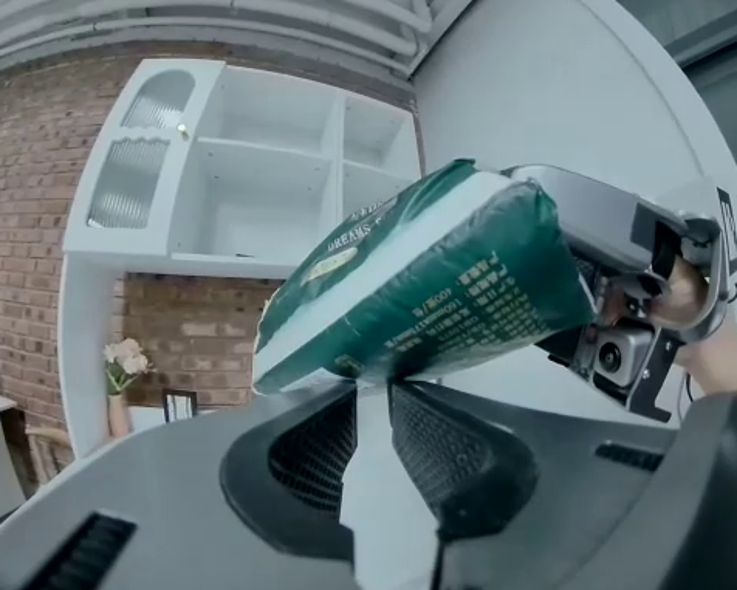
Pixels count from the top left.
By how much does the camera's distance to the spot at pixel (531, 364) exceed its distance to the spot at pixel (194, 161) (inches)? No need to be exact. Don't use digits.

nine inches

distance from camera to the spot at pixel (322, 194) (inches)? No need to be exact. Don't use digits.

twenty-eight inches

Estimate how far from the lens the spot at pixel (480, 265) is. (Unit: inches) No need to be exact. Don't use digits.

three inches

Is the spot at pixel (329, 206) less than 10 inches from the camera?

no

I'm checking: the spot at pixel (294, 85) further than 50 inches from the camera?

no

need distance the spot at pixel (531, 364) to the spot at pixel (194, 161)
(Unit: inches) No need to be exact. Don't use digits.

forty-eight inches

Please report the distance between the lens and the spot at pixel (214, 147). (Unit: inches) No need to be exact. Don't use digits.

nineteen inches

